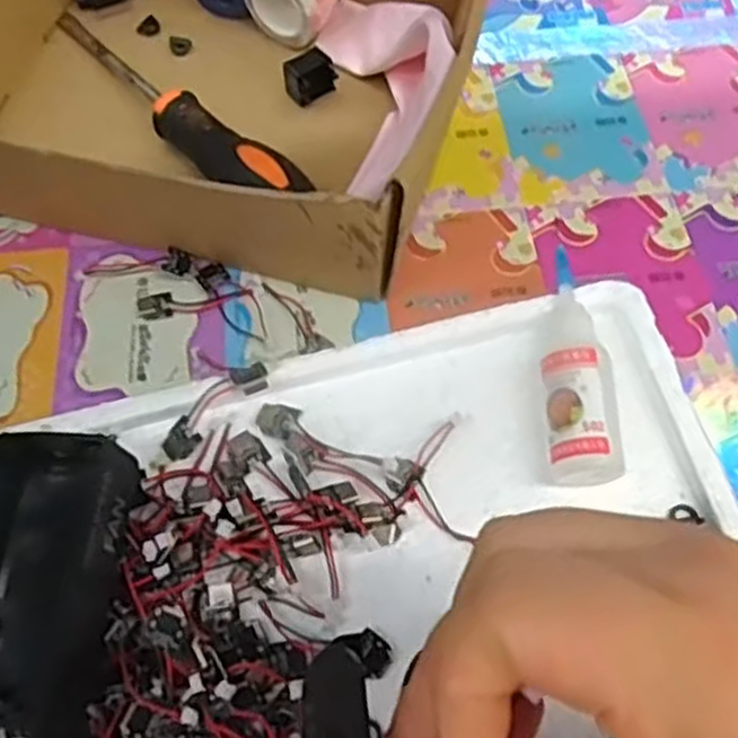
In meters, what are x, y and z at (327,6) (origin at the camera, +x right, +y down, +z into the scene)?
(-0.020, -0.171, 0.407)

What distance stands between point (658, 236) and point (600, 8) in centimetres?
14.7

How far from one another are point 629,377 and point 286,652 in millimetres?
154

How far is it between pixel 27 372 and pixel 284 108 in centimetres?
16.9

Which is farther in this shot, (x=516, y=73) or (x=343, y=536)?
(x=516, y=73)

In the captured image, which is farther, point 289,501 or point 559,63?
point 559,63

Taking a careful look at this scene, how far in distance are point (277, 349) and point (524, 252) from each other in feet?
0.371

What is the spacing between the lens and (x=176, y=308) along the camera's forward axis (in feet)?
1.170

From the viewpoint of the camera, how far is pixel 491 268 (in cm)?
36.6

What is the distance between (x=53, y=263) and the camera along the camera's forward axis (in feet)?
1.214

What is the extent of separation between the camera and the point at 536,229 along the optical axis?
1.229ft

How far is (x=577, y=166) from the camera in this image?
0.392 meters

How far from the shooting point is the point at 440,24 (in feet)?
1.127

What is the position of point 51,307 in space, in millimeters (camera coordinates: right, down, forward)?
(-131, -25, 359)

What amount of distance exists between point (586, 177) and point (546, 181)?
0.058 ft

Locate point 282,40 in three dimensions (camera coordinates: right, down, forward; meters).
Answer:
(-0.042, -0.161, 0.423)

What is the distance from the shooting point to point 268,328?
34.9cm

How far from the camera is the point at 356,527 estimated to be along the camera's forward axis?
29.1 cm

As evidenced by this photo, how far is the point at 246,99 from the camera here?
409 millimetres

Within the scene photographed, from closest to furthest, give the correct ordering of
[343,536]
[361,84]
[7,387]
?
[343,536] < [7,387] < [361,84]

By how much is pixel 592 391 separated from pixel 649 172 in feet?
0.471

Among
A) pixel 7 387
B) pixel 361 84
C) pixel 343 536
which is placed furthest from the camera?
pixel 361 84

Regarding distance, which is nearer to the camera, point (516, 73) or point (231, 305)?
point (231, 305)
